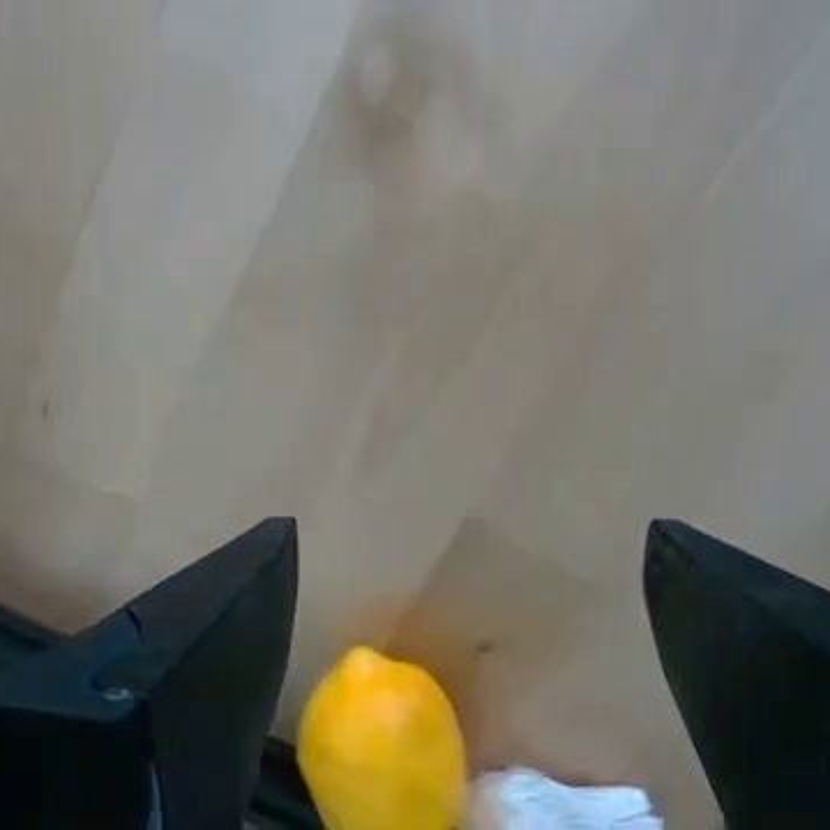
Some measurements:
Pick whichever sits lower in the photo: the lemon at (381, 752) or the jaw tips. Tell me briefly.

The lemon at (381, 752) is lower in the photo.

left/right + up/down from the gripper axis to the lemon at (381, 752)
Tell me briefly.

You'd move 0.4in to the left and 4.8in down.

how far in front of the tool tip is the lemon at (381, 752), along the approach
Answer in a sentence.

For the fingertips to be even with the lemon at (381, 752), the arm must advance 3.4in.

